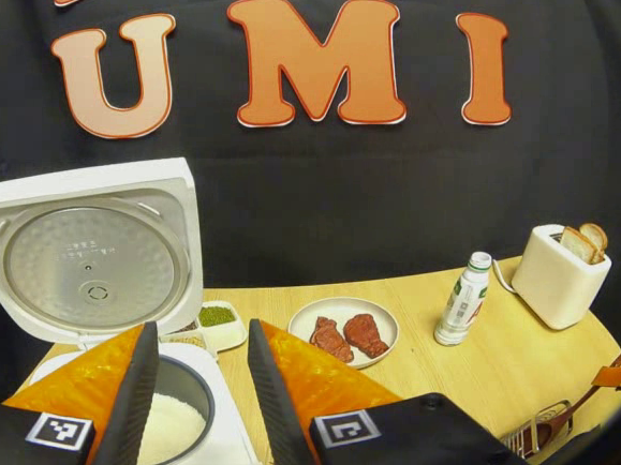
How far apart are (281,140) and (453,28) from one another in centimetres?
48.8

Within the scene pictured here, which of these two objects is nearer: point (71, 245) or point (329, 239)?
point (71, 245)

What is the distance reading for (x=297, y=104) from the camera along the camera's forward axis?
0.632 m

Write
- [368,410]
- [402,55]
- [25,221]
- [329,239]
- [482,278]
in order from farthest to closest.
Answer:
[329,239], [402,55], [482,278], [25,221], [368,410]

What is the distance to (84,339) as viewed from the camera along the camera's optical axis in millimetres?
328

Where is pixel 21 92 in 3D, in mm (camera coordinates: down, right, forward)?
(-398, -708, 563)

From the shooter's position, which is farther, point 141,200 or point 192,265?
point 192,265

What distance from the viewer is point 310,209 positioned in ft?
2.449

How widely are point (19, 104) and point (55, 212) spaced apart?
27.96 inches

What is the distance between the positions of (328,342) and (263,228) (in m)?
0.328

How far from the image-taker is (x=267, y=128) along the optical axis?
0.654m

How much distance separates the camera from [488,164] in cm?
73.1

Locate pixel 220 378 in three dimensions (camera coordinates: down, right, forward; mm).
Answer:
(182, -83, 332)

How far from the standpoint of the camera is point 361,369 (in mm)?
531

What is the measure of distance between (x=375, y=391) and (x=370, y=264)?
74.4 centimetres

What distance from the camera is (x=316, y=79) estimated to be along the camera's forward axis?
604mm

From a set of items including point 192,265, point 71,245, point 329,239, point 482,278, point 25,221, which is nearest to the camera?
point 25,221

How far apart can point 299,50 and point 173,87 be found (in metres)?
0.276

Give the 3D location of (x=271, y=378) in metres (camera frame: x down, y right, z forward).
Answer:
(0.056, -0.009, 0.106)

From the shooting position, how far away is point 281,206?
73.9 centimetres

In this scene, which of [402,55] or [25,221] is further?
[402,55]

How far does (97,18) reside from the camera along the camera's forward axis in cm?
49.8

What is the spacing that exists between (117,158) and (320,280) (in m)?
0.597
